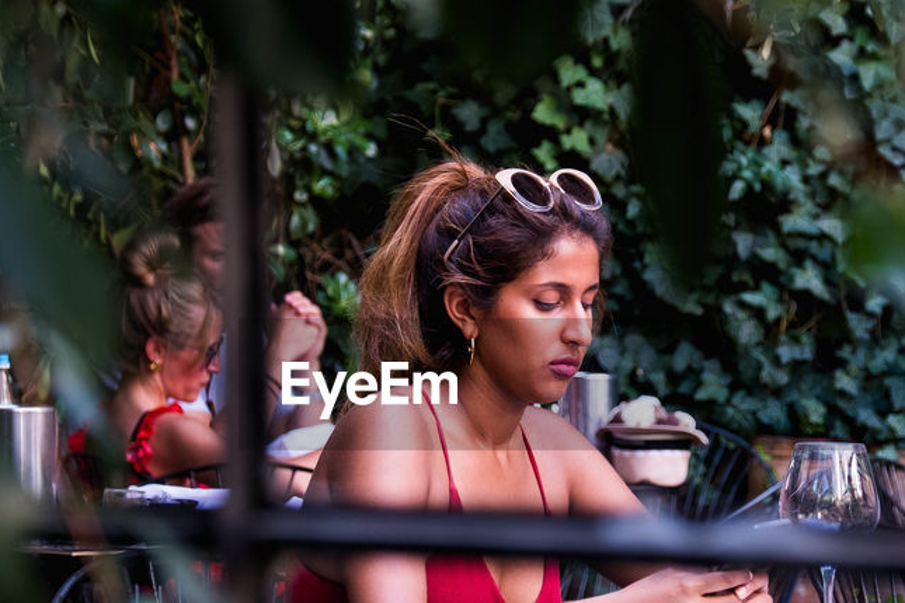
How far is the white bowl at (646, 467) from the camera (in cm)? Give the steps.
Edges: (612, 465), (689, 466)
Real span ≈ 17.1 cm
Apparent span = √((689 - 612)² + (466 - 465)²) = 77 px
Focal length ≈ 3510 px
Distance from the camera = focal length × real span / apparent span = 3510 × 17.1 / 77 = 779.5 cm
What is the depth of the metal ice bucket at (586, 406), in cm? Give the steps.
Edges: (610, 374), (579, 432)
Real span ≈ 15.2 cm
Apparent span = √((610 - 579)² + (432 - 374)²) = 66 px
Distance from the camera = focal length × real span / apparent span = 3510 × 15.2 / 66 = 808.4 cm
